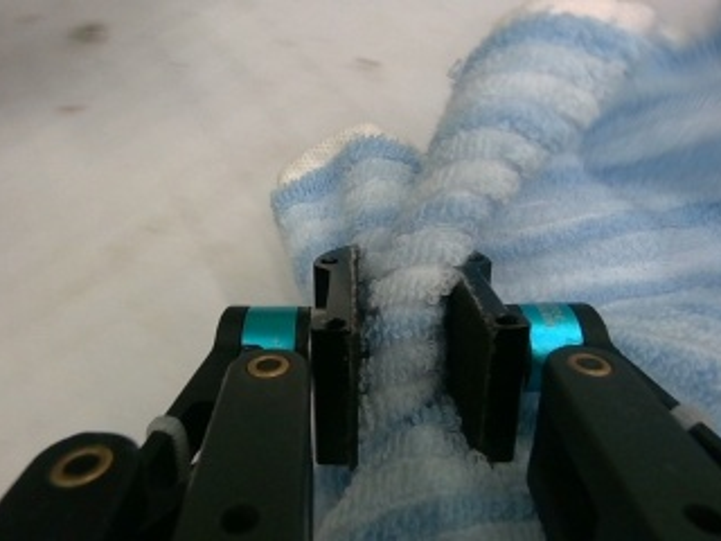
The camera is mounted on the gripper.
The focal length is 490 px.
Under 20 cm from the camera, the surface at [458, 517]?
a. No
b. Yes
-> b
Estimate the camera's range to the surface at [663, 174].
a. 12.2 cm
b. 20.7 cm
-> a
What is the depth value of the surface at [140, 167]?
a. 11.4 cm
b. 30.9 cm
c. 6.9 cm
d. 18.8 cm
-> d
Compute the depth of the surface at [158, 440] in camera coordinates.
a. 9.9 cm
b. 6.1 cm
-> b
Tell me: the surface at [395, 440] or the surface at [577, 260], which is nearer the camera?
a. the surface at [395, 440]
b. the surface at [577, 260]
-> a
